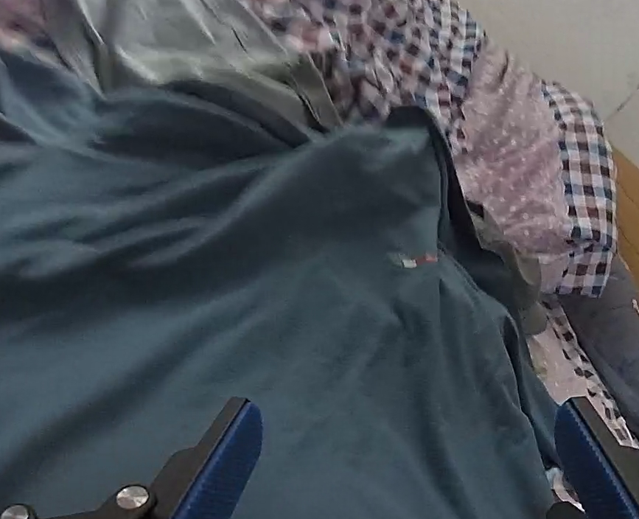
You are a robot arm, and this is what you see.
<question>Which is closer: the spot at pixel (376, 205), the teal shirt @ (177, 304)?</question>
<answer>Of the two, the spot at pixel (376, 205) and the teal shirt @ (177, 304), the one nearest the camera is the teal shirt @ (177, 304).</answer>
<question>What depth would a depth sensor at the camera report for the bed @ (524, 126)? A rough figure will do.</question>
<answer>In this image, the depth of the bed @ (524, 126) is roughly 798 millimeters.</answer>
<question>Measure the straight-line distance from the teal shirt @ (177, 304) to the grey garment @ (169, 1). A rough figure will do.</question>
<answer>The 3D distance between the teal shirt @ (177, 304) and the grey garment @ (169, 1) comes to 389 millimeters.</answer>
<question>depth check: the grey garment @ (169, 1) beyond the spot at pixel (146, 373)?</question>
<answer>Yes.</answer>
